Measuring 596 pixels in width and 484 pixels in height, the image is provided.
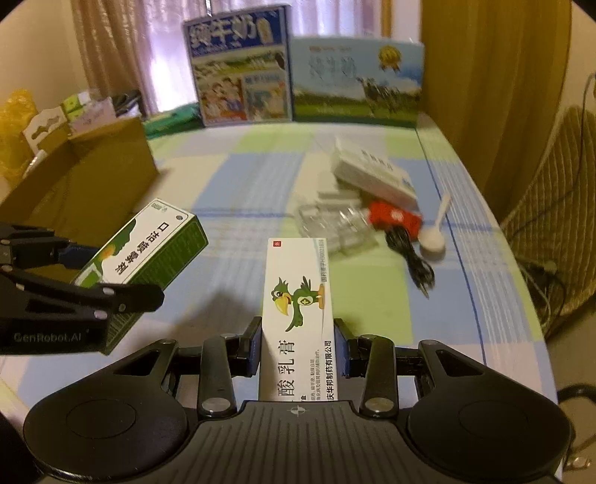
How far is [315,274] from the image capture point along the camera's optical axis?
0.488 ft

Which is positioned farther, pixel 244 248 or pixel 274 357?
pixel 244 248

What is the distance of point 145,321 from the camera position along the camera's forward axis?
10.56 inches

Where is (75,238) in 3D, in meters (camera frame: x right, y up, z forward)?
(-0.290, 0.025, 0.280)

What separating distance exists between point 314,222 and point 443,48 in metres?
0.602

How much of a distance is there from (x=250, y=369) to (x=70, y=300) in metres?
0.095

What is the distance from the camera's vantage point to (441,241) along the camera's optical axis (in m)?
0.308

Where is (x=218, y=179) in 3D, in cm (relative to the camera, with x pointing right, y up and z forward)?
(-13.1, 13.1, 44.2)

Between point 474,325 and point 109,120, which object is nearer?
point 474,325

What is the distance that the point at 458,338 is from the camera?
0.231 m

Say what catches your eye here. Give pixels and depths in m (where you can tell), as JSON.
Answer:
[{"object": "white spoon", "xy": [436, 230], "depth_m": 0.326}, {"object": "red packet", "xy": [395, 219], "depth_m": 0.323}, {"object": "brown cardboard box", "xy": [86, 182], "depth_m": 0.288}, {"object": "black cable", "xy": [409, 257]}, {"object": "green parrot", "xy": [296, 303], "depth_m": 0.138}, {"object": "clear plastic case", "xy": [335, 226]}]

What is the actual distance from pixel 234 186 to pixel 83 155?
0.365m

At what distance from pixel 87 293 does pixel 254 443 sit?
0.390ft

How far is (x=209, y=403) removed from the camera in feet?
0.188

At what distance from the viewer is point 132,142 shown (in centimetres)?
38.1

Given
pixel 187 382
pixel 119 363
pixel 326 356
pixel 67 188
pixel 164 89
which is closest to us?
pixel 119 363

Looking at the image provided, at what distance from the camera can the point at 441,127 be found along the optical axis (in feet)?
2.120

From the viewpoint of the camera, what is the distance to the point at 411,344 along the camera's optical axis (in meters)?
0.235
